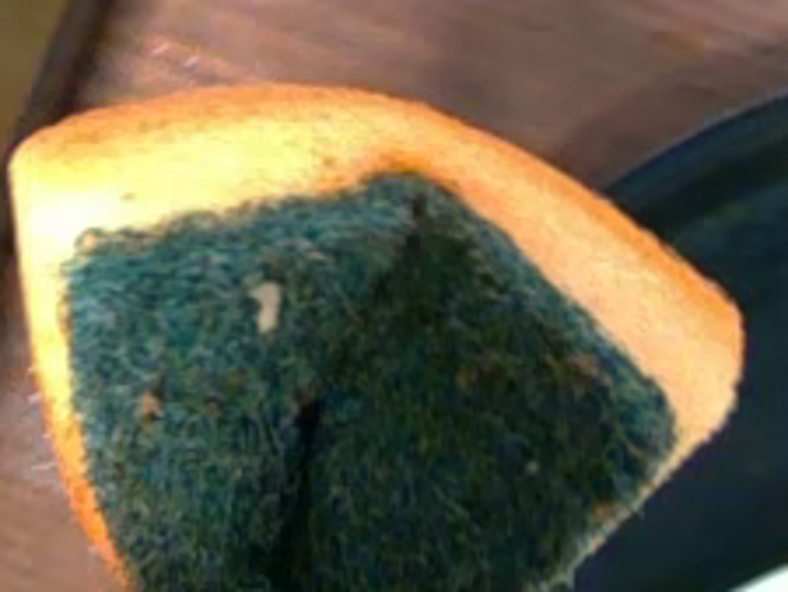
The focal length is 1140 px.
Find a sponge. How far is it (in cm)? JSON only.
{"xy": [390, 359], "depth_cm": 7.7}
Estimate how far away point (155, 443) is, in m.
0.074
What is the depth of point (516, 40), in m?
0.265
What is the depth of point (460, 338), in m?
0.076
